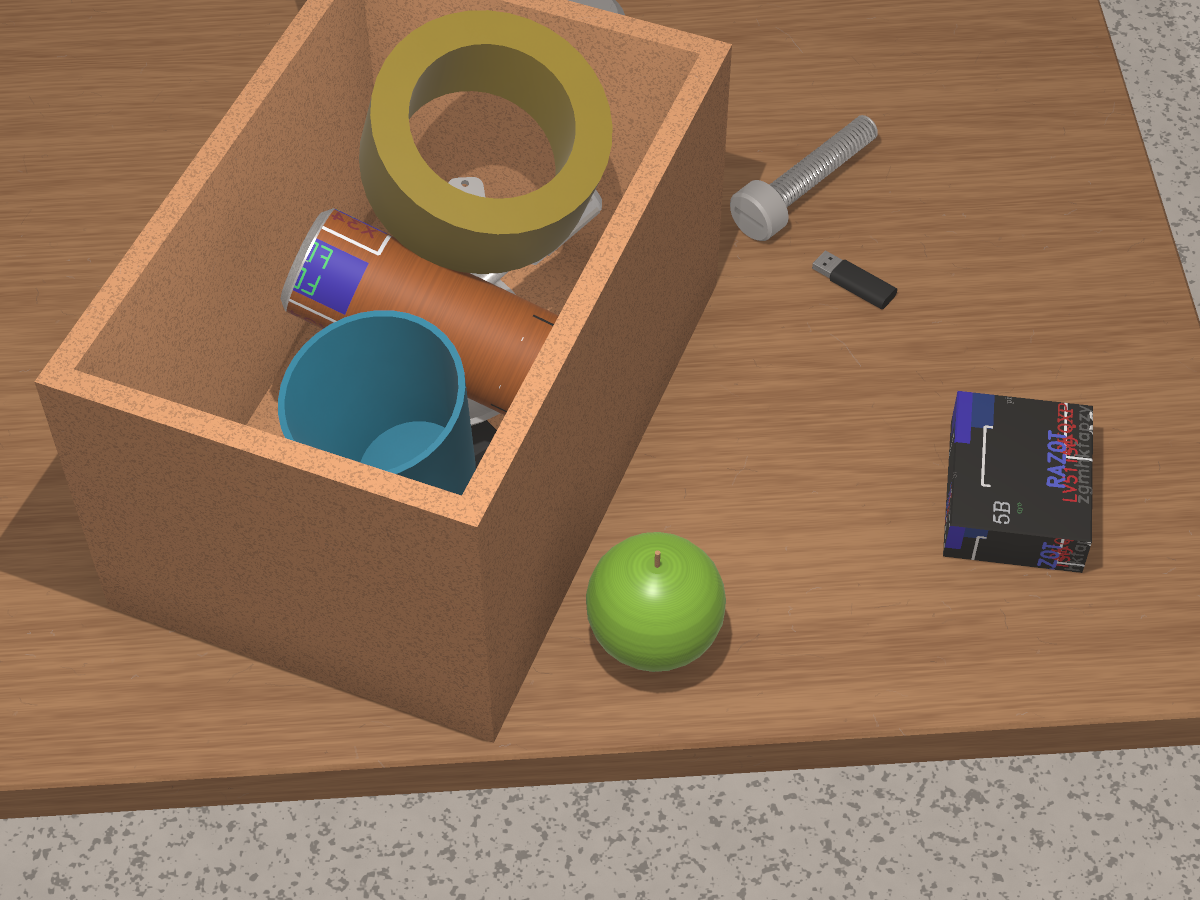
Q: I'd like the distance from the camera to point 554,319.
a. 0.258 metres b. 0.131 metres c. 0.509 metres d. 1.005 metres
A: d.
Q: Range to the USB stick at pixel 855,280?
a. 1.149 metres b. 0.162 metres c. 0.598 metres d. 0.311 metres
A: a.
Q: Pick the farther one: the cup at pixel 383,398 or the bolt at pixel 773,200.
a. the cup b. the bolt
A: b.
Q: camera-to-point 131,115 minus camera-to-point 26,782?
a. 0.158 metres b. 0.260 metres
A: b.
